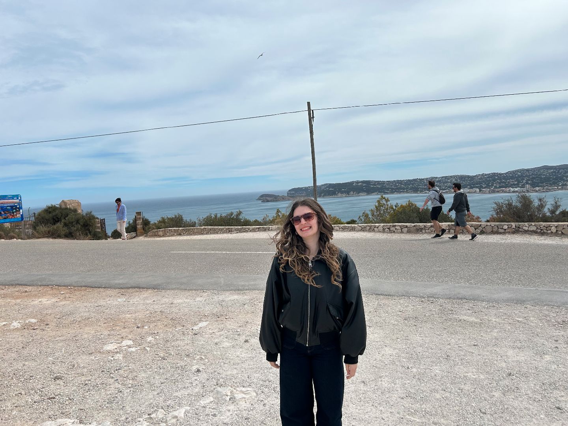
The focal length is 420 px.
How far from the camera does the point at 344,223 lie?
17172 mm

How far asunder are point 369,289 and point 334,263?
4.72 meters

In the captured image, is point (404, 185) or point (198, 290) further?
point (404, 185)

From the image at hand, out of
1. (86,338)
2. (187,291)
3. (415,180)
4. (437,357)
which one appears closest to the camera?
(437,357)

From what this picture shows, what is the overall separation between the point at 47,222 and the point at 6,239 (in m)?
2.66

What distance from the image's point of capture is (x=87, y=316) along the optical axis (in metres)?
6.04

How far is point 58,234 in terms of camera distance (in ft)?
63.7

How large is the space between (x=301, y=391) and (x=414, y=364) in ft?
6.75

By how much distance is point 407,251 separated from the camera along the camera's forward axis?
10445 millimetres

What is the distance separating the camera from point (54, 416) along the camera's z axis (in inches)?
130

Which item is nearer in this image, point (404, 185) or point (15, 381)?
point (15, 381)

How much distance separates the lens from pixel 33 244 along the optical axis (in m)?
15.1

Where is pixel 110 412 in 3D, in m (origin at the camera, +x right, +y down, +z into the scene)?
(-1.39, 1.60, 3.35)

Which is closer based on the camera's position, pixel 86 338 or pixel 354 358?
pixel 354 358

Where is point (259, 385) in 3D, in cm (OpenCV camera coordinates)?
(-22, 154, 373)

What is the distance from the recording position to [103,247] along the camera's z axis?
44.7 ft

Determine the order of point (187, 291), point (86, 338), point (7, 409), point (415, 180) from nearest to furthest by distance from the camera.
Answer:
point (7, 409), point (86, 338), point (187, 291), point (415, 180)

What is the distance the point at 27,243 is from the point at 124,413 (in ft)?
48.6

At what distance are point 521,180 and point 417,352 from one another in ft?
88.6

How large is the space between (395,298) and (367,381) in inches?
112

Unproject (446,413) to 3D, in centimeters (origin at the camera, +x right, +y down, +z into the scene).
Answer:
(123, 152, 317)

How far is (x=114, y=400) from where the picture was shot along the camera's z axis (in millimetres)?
3547

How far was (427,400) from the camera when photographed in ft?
11.1
